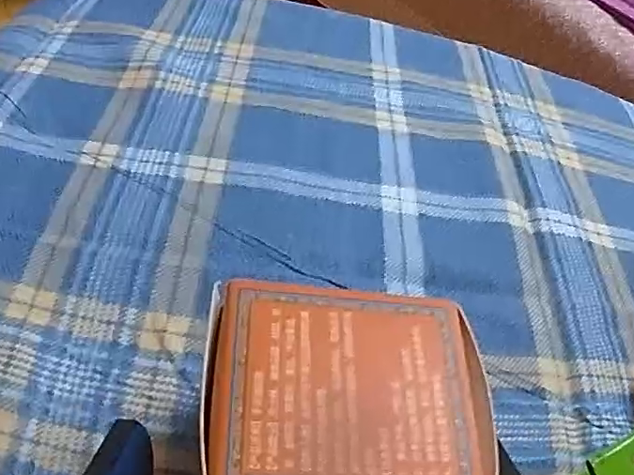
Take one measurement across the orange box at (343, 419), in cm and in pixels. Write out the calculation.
Physical size ≈ 5.1 cm
Endpoints: (201, 417), (492, 423)
Apparent size = √((492 − 201)² + (423 − 417)²) = 291 px
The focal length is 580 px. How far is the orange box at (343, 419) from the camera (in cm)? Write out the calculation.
Distance = focal length × physical size / apparent size = 580 × 5.1 / 291 = 10.2 cm
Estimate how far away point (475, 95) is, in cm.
25.4
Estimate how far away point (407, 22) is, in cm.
96.6
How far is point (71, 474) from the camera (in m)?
0.120
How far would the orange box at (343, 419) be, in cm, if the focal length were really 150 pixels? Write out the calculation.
Distance = focal length × physical size / apparent size = 150 × 5.1 / 291 = 2.6 cm
